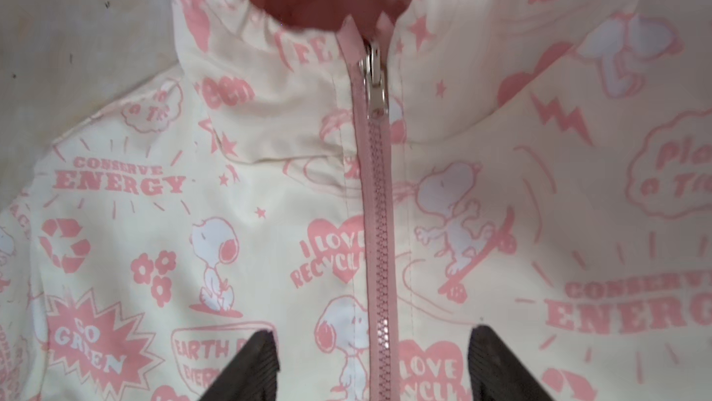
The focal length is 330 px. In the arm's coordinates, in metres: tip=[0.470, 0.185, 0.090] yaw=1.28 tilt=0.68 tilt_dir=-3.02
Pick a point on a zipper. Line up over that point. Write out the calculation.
Zipper: at (377, 236)
Going straight down, the gripper lands at: (409, 310)
Offset right in the picture ≈ -0.014 m
Offset up in the picture ≈ 0.030 m
Picture right, in the arm's axes = (cos(yaw), sin(yaw)) = (cos(1.28), sin(1.28)) = (0.287, 0.958)
Picture up, in the arm's axes = (-sin(yaw), cos(yaw)) = (-0.958, 0.287)
Move = offset right × picture right + offset up × picture up = -0.014 × (0.287, 0.958) + 0.030 × (-0.958, 0.287) = (-0.033, -0.005) m
Target = tip + move = (0.470, 0.185) + (-0.033, -0.005) = (0.437, 0.180) m
Length of the move = √((-0.033)² + (-0.005)²) = 0.033 m
Lined up already (within 0.02 m)? 0.033 ≥ 0.02, so no
